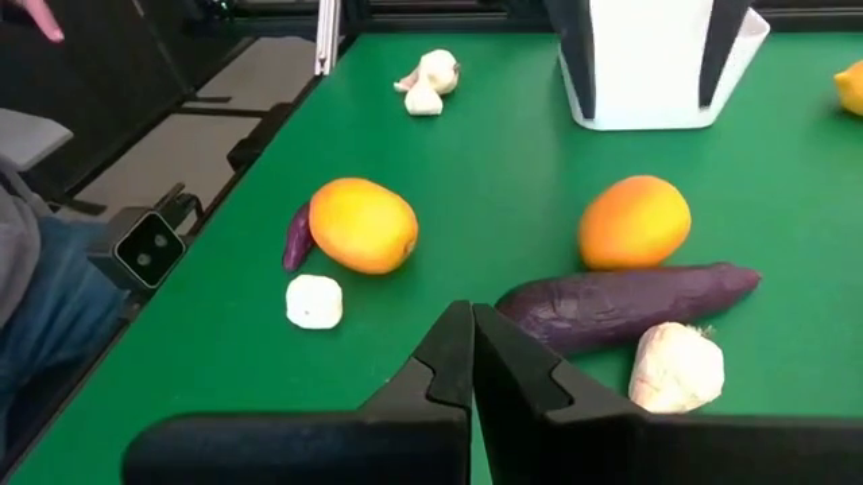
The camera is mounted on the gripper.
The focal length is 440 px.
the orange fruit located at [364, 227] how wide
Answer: I'd say 7.3 cm.
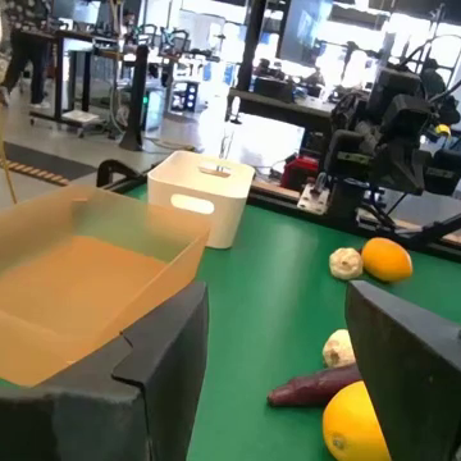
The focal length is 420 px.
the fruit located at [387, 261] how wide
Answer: I'd say 7.4 cm.
